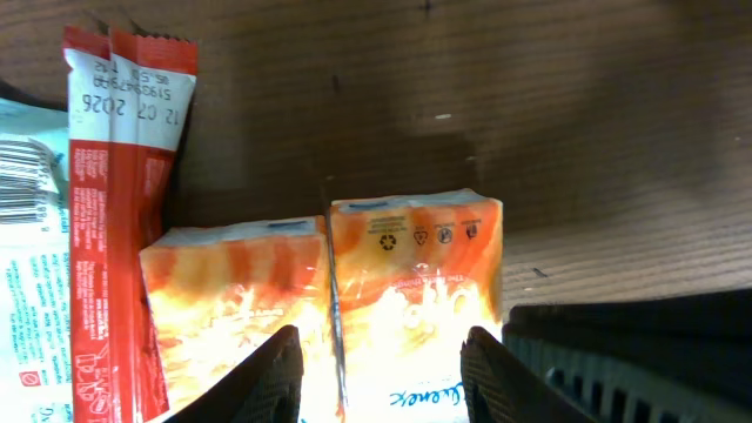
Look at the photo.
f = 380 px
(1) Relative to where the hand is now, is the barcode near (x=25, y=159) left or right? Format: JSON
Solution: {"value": "left"}
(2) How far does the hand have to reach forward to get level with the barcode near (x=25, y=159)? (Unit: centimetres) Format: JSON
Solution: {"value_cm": 2.7}
